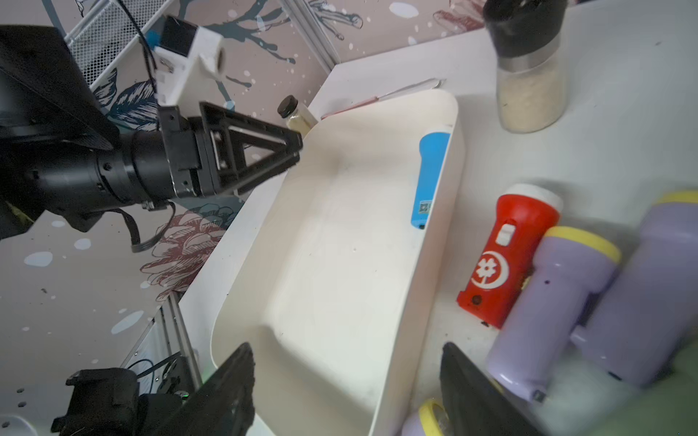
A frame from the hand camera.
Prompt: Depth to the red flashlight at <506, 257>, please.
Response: Around 0.206 meters

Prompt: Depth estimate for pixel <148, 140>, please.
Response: Around 0.200 meters

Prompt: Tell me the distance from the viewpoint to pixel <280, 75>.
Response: Around 0.658 meters

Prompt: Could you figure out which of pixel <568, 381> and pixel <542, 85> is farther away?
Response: Pixel <542, 85>

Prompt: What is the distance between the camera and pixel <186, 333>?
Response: Around 0.492 meters

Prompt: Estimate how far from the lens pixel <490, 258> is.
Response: Around 0.213 meters

